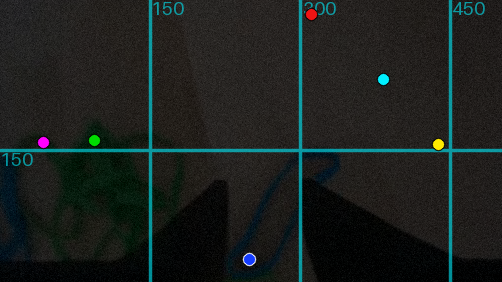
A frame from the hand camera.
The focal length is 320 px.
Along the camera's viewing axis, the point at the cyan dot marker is 17.9 centimeters out.
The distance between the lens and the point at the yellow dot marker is 17.0 centimeters.
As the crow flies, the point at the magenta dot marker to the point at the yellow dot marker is 22.8 centimeters.
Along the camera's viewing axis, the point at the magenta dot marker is 19.3 centimeters out.
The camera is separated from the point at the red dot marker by 19.0 centimeters.
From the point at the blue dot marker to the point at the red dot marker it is 14.4 centimeters.
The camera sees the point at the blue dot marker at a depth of 17.0 centimeters.
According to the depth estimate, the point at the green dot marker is 18.1 centimeters from the camera.
